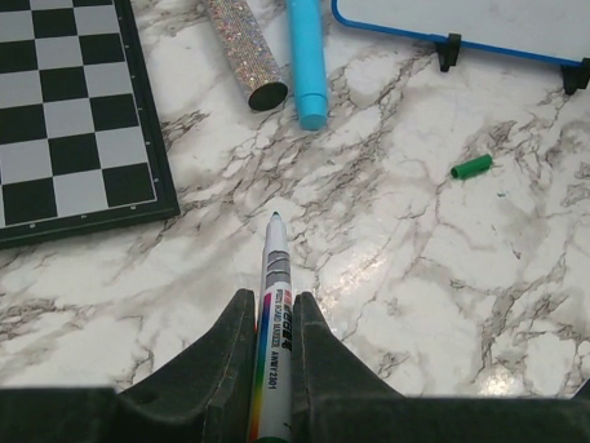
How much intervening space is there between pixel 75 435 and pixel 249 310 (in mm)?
94

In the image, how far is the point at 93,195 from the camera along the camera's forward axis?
14.98 inches

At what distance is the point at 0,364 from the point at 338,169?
0.986 ft

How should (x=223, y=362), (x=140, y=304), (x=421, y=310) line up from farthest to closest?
(x=421, y=310) > (x=140, y=304) > (x=223, y=362)

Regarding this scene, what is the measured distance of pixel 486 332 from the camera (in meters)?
0.401

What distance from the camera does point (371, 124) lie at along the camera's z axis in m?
0.483

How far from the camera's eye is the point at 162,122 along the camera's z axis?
0.447m

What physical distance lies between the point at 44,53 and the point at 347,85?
27.4 cm

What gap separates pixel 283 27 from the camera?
20.63 inches

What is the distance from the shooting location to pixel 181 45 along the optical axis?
49.2 centimetres

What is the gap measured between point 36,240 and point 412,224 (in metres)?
0.298

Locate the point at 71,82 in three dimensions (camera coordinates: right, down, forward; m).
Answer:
(-0.186, -0.116, 0.425)

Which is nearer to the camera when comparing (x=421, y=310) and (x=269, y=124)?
(x=421, y=310)

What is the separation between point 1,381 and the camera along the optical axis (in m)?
0.330

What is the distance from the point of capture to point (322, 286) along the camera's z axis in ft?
1.306

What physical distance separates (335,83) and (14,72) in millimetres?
283

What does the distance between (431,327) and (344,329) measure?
0.072m

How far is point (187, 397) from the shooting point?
76 mm

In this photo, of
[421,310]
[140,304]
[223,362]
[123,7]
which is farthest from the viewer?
[123,7]

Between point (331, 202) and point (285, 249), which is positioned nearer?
point (285, 249)

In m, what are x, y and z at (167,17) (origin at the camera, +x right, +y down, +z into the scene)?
(-0.126, -0.201, 0.506)

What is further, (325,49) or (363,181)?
(325,49)

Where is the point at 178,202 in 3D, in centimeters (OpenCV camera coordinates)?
(-8.9, -1.5, 38.9)
